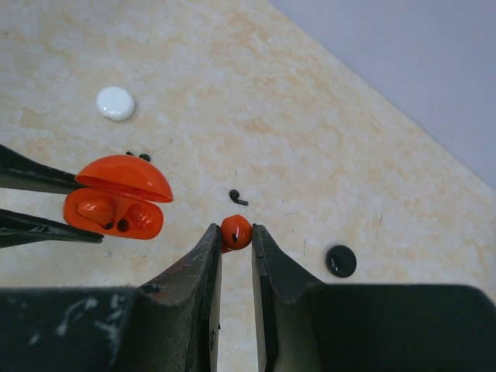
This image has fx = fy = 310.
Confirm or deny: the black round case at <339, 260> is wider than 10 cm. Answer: No.
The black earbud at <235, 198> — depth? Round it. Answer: Around 44 cm.
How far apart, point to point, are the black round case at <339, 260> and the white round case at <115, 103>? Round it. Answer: About 39 cm apart.
